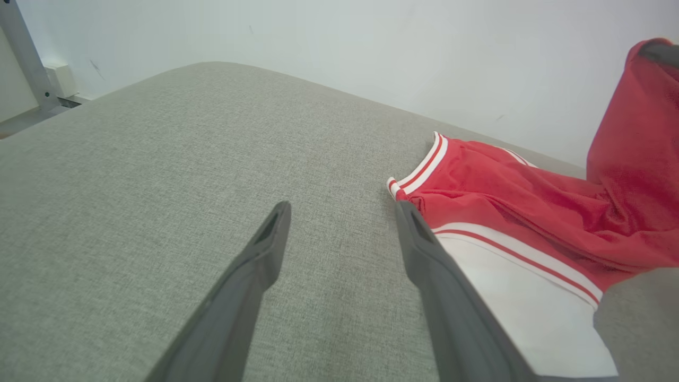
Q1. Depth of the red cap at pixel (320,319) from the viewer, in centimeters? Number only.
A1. red cap not found

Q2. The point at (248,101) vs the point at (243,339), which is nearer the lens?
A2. point at (243,339)

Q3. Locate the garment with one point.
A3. (509,212)

